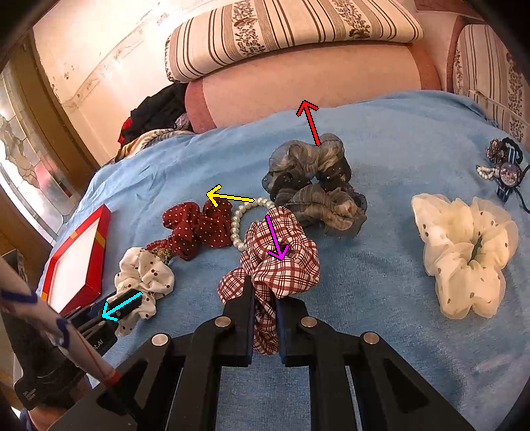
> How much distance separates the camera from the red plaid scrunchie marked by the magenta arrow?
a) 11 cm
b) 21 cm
a) 11 cm
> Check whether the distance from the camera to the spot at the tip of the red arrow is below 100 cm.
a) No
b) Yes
b) Yes
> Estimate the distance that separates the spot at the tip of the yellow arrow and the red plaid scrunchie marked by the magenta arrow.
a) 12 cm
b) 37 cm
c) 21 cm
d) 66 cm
c) 21 cm
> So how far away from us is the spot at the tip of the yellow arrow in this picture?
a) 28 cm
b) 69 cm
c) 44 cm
a) 28 cm
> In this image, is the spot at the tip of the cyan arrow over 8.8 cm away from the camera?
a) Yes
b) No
a) Yes
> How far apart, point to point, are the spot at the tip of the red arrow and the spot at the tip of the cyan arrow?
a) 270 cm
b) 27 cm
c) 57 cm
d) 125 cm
c) 57 cm
